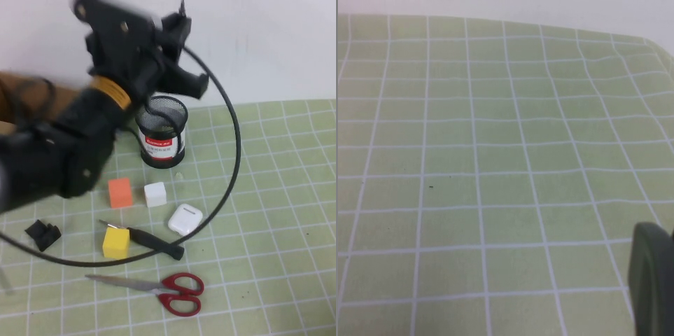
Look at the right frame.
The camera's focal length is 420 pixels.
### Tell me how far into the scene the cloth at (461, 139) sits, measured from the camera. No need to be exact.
~406 mm

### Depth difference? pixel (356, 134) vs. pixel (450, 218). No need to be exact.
~67 mm

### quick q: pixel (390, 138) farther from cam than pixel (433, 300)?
yep

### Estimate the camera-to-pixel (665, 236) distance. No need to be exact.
~106 mm

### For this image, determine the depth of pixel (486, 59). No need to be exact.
~521 mm

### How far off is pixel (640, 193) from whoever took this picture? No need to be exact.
~370 mm

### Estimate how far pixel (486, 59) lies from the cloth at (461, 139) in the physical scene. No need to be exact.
~158 mm

